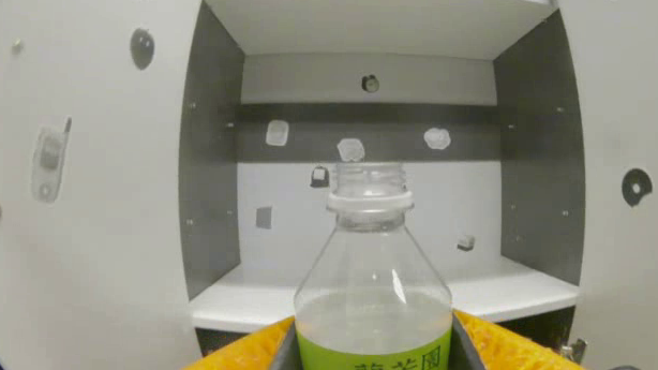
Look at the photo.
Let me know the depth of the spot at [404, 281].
Looks like 11 centimetres.

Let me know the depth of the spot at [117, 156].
Looks like 23 centimetres.

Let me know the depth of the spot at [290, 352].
Looks like 12 centimetres.

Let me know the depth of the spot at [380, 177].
Looks like 12 centimetres.

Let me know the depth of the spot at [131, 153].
Looks like 25 centimetres.

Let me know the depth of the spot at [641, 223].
Looks like 23 centimetres.

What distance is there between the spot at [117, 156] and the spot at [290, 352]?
That's roughly 21 centimetres.

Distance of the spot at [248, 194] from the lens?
Looks like 61 centimetres.

